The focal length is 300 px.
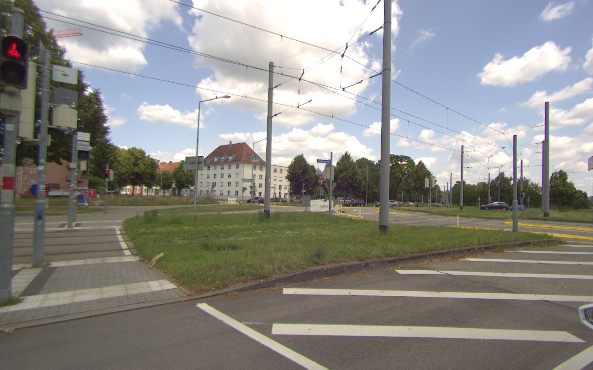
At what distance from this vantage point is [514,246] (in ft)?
28.7

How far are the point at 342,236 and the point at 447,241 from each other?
2808 mm

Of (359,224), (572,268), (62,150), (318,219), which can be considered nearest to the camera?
(572,268)

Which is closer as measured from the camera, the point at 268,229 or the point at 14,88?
the point at 14,88

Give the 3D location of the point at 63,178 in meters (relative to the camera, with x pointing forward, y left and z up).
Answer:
(67.78, 52.53, 1.98)

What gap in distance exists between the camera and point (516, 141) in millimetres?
11086

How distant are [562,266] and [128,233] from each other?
11417 millimetres

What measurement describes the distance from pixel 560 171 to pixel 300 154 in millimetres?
58720

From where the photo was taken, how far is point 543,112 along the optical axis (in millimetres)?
23571

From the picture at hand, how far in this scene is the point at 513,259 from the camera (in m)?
6.95

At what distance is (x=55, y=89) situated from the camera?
20.1 feet

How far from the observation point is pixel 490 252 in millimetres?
7816

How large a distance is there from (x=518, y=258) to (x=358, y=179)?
6456 centimetres

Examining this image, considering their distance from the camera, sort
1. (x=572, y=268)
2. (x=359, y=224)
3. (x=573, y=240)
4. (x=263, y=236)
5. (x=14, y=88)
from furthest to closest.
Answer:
(x=359, y=224) → (x=573, y=240) → (x=263, y=236) → (x=572, y=268) → (x=14, y=88)

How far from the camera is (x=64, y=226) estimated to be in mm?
11556

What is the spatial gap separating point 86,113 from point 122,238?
59.1 ft

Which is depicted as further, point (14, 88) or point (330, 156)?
point (330, 156)

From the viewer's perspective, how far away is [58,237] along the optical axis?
28.9 feet

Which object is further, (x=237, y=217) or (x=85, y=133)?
(x=85, y=133)

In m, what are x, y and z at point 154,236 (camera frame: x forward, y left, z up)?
(9.49, 4.51, -1.47)

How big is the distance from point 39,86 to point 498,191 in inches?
3676

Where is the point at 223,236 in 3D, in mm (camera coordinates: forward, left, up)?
(9536, 2350, -1484)

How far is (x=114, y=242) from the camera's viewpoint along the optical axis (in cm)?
827
